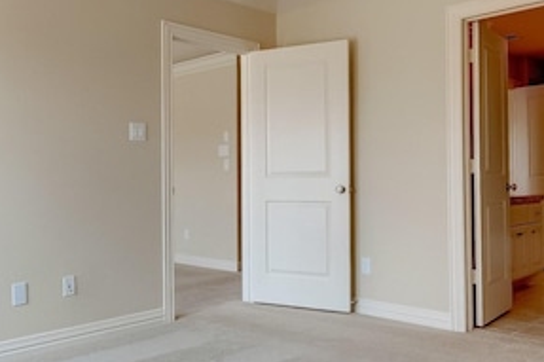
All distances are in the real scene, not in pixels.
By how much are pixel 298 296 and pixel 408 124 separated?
1532 mm

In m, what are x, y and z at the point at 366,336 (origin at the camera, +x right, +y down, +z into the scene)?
(0.57, 0.96, 3.67)

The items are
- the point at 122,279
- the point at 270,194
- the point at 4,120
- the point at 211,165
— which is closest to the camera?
the point at 4,120

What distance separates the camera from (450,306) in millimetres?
3868

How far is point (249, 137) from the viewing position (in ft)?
15.0

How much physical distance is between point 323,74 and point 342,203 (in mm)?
973

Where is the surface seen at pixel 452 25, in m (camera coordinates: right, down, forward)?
(1.17, -1.03, 3.78)

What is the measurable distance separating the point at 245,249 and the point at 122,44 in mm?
1900

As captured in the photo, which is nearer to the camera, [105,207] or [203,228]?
[105,207]

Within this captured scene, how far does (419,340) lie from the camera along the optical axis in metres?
3.60

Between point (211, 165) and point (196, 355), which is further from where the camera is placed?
point (211, 165)

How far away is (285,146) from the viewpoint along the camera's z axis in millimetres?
4425

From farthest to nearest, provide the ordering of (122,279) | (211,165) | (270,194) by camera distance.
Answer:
1. (211,165)
2. (270,194)
3. (122,279)

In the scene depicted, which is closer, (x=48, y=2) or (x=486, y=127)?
(x=48, y=2)

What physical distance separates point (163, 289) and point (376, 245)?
1.55 m

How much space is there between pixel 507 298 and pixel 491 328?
1.72 feet

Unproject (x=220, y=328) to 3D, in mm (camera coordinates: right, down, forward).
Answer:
(-349, 960, 3776)

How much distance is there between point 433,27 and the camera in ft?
12.7

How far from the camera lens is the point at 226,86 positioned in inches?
244

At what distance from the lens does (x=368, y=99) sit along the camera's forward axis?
4.21 m

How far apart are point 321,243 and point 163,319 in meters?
1.28

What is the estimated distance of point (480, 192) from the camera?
12.7 feet

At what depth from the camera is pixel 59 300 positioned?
339 centimetres
